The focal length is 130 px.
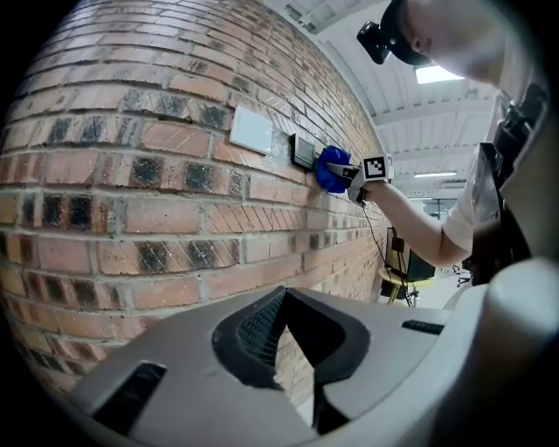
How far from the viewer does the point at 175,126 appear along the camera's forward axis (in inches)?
6.10

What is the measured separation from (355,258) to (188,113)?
2.985 ft

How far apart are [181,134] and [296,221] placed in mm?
312

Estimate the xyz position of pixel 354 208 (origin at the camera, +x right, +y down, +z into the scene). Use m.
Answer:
(0.387, -0.076, 0.642)

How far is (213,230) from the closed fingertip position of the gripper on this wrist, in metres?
0.165

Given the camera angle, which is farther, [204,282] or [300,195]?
[300,195]

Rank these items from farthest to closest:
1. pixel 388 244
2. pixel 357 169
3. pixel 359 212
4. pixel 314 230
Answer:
pixel 388 244, pixel 359 212, pixel 314 230, pixel 357 169

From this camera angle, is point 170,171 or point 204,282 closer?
point 170,171

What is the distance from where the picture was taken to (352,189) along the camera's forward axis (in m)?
0.346

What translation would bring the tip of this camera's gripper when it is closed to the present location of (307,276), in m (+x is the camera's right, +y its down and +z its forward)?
(0.074, 0.115, 0.280)

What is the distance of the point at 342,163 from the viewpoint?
0.352 metres

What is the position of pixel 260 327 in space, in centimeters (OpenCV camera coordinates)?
(-1.2, 6.5, 6.8)

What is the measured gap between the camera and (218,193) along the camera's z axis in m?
0.215

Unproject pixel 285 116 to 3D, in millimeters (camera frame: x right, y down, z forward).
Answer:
(12, -297, 309)

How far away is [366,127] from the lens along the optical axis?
986mm

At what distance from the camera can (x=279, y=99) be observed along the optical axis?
0.294m

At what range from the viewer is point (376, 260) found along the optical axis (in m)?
1.216

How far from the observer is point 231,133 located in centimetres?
21.7

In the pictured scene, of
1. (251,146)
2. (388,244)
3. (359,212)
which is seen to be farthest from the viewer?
(388,244)

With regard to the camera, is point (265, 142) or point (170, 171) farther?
point (265, 142)

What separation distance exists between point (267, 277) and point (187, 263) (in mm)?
173

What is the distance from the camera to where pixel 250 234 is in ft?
0.849

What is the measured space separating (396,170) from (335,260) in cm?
378.9

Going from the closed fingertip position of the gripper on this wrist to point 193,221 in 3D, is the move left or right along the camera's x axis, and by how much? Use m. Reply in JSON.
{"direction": "left", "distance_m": 0.149}

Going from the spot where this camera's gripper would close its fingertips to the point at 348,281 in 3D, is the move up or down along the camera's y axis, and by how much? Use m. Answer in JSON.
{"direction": "down", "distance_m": 0.278}

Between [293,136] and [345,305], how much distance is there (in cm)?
38.0

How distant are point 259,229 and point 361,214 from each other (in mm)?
709
